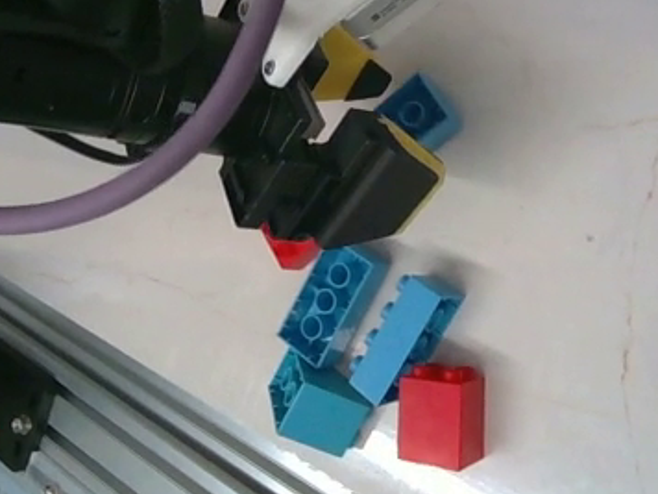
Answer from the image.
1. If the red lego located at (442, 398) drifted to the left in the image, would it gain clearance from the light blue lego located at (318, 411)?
No.
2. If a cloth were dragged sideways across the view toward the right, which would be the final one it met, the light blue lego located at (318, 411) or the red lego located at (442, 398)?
The red lego.
